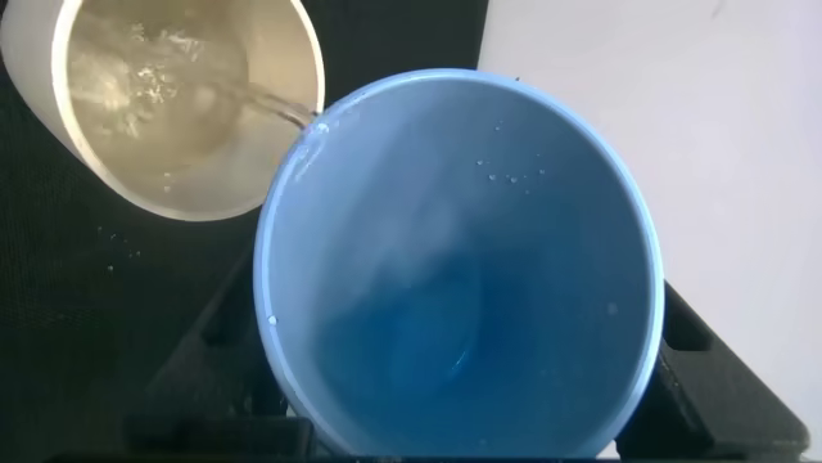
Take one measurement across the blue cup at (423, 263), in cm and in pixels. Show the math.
Physical span ≈ 7.3 cm
Endpoints: (253, 263), (659, 263)
Apparent span = 659 − 253 = 406 px
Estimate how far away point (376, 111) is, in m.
0.084
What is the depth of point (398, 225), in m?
0.117
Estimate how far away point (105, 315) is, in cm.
21.4
